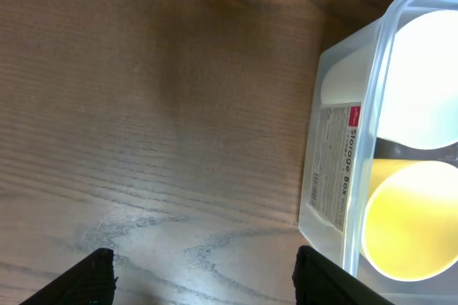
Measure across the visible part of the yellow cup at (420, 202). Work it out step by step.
Physical span: about 7.7 cm
Endpoints: (417, 280), (423, 161)
Apparent span = sqrt((423 - 417)^2 + (280 - 161)^2) = 119 px
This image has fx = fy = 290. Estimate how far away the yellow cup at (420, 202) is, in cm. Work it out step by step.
Distance from the camera = focal length * physical span / apparent span = 290 * 7.7 / 119 = 18.8 cm
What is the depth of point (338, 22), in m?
0.24
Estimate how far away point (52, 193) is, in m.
0.24
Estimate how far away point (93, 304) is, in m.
0.09
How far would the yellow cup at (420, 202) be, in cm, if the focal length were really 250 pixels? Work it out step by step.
Distance from the camera = focal length * physical span / apparent span = 250 * 7.7 / 119 = 16.2 cm
